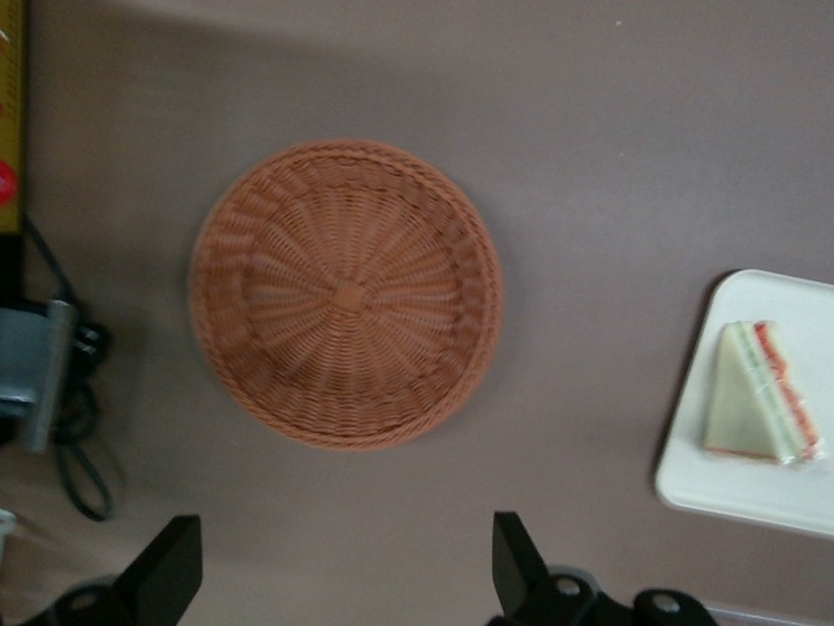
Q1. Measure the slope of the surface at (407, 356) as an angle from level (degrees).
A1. About 3°

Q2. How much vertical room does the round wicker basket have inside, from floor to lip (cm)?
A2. About 4.3 centimeters

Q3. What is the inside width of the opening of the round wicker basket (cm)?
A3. About 27.4 centimeters

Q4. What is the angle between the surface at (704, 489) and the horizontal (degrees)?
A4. About 0°

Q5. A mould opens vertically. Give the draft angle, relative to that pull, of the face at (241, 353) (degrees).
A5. About 39°

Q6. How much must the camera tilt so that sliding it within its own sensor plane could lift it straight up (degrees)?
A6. About 81°

